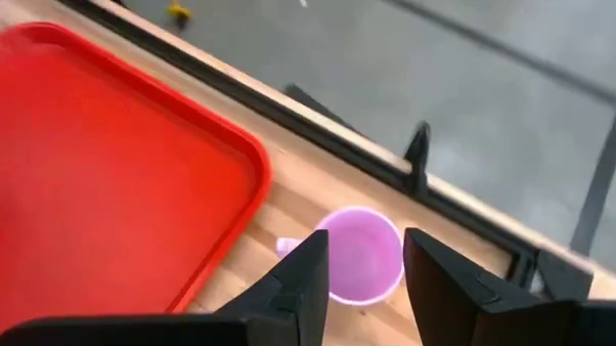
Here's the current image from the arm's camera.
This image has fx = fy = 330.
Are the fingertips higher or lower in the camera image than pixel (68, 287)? The fingertips are higher in the camera image.
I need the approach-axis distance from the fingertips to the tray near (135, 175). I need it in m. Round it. Roughly 0.29m ahead of the tips.
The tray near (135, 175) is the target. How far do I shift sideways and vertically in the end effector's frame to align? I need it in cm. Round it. Shift 26cm left and 8cm down.
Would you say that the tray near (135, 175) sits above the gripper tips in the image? Yes.
